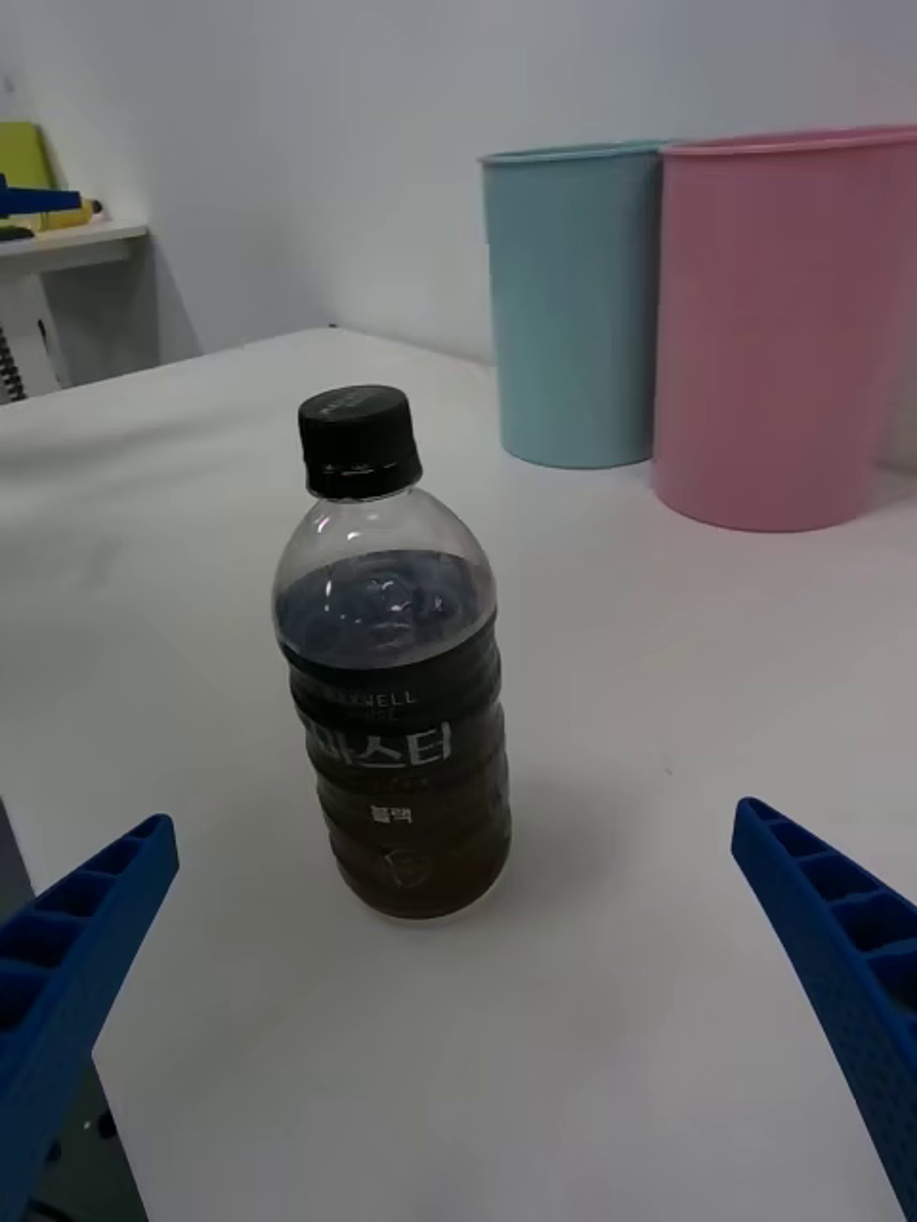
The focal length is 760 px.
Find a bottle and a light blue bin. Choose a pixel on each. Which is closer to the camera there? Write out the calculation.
Bottle: pixel (383, 621), depth ≈ 20.2 cm
Light blue bin: pixel (574, 260), depth ≈ 51.7 cm
Depths: 20.2 < 51.7
Closer to the camera: bottle
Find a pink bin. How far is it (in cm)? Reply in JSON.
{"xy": [788, 312], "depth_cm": 41.9}
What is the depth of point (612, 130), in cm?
63.0
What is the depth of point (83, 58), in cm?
147.3
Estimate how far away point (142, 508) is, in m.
0.608
